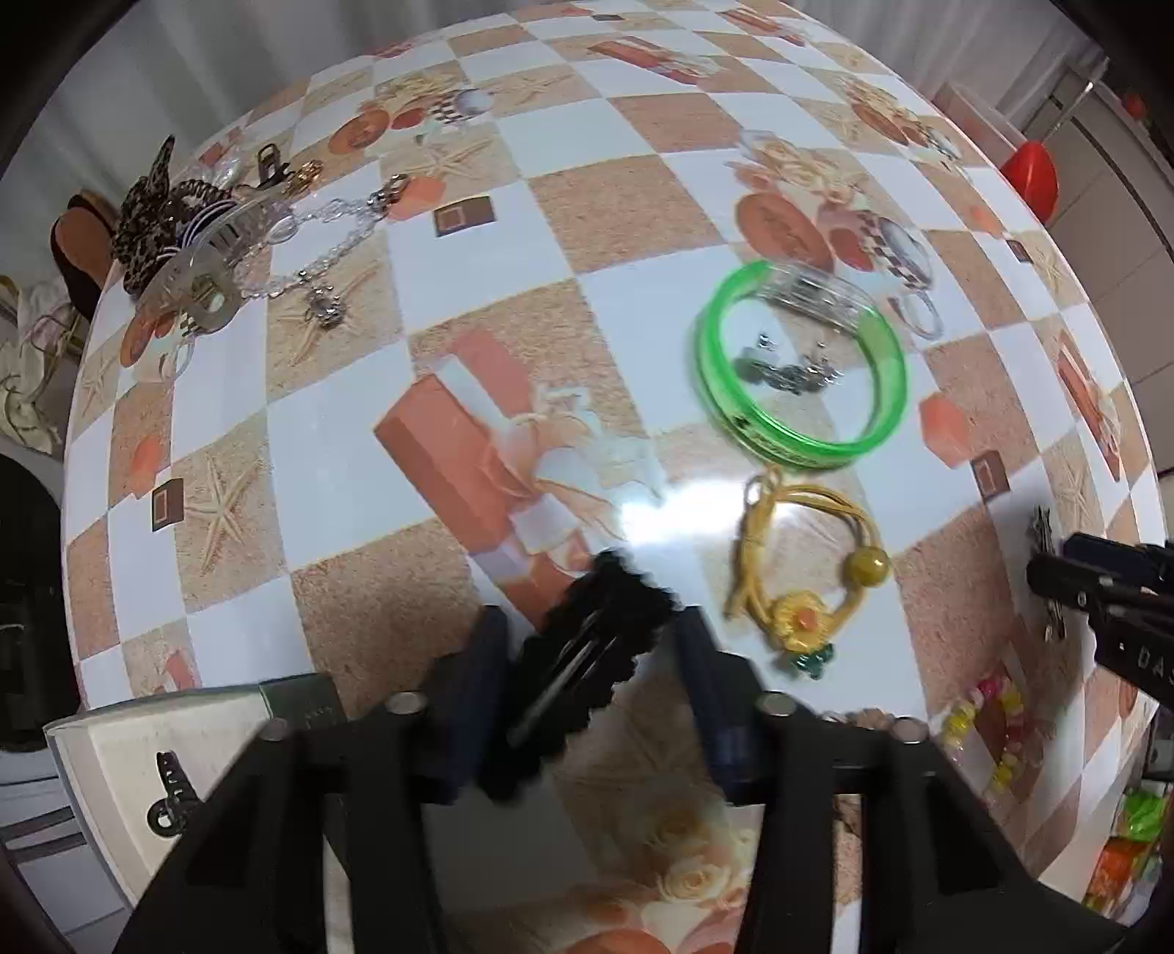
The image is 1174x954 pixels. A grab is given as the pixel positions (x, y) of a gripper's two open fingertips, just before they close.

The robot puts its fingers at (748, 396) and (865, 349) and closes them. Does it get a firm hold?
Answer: No

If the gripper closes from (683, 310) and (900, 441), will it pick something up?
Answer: Yes

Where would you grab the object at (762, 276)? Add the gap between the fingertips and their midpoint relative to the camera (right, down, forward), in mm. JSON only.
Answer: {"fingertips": [[707, 278], [893, 452]], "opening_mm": 90, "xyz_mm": [73, -48, 138]}

